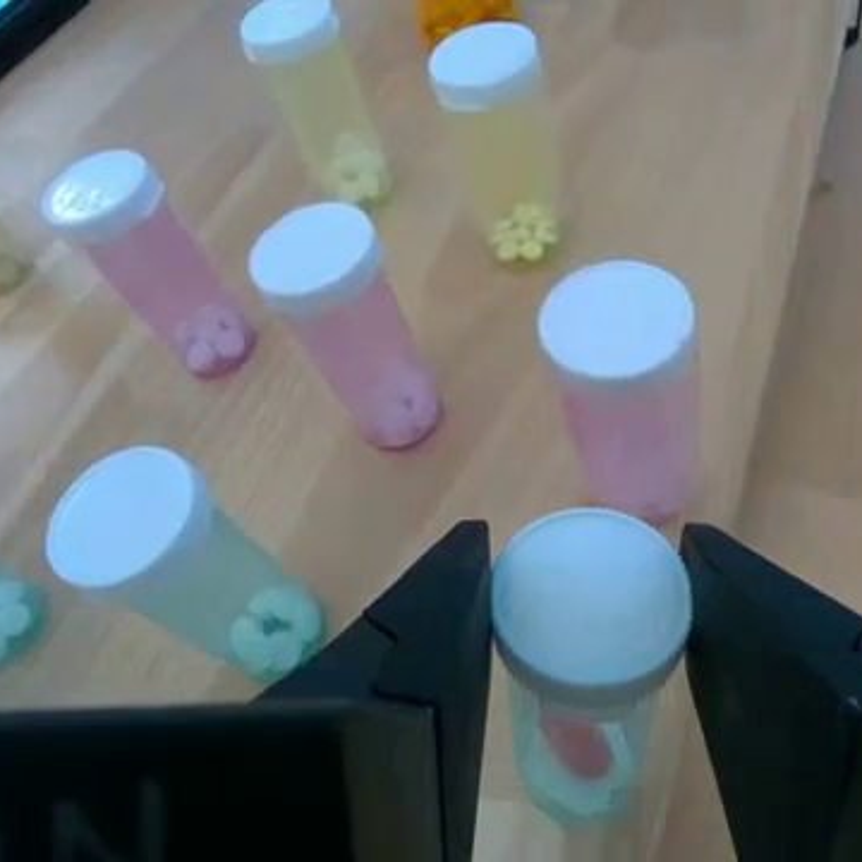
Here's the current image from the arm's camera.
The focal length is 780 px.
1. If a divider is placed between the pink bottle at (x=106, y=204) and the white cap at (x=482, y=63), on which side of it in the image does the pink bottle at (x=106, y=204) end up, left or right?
left
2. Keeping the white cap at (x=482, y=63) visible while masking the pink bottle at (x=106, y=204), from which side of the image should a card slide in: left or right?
left
